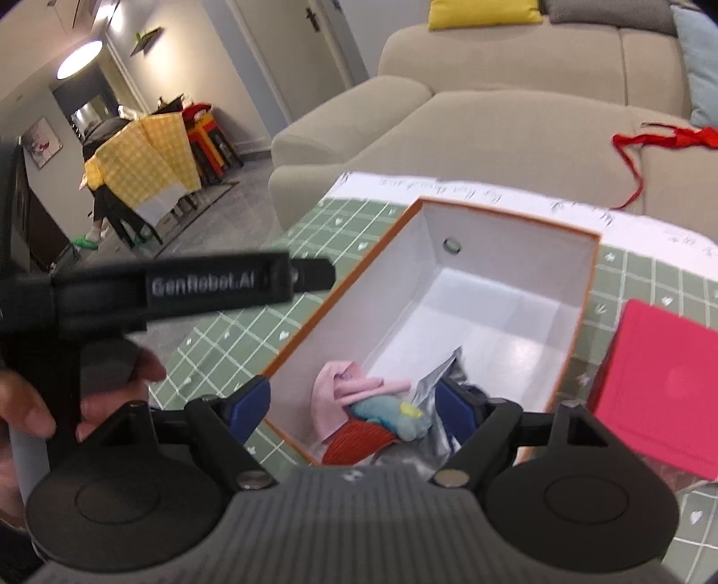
What's the as-the-crow-flies distance from the cloths at <373, 411> to point <234, 99>? A rough figure will do. 2.65 m
What's the as-the-crow-flies distance from point <269, 351> to point <353, 22>? A rough figure will do. 1.63 m
What's the as-the-crow-flies distance from point <95, 301> to point <264, 57>? A rough figure will do. 2.71 m
What's the as-the-crow-flies distance from point <418, 402> to point <408, 182>? A rough figure will do. 0.46 m
Estimate the camera's range to the cloths at <373, 411>. A rough figure will do. 0.28 m
